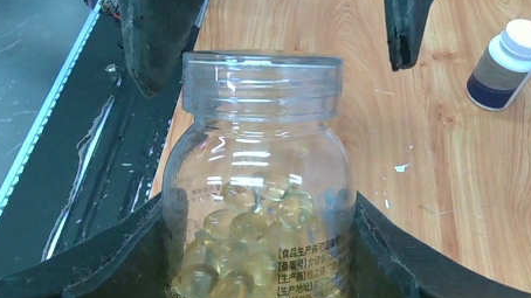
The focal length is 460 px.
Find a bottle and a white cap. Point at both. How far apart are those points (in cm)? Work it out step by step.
Bottle: pixel (511, 59), depth ≈ 42.4 cm
White cap: pixel (524, 37), depth ≈ 41.4 cm
Offset across the image ≈ 1.9 cm
Depth offset = 42.4 - 41.4 = 1.0 cm
Straight-line distance = sqrt(offset across the image^2 + depth offset^2) = sqrt(1.9^2 + 1.0^2) = 2.1 cm
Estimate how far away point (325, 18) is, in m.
0.545
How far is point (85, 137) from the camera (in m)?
0.428
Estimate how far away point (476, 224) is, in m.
0.401
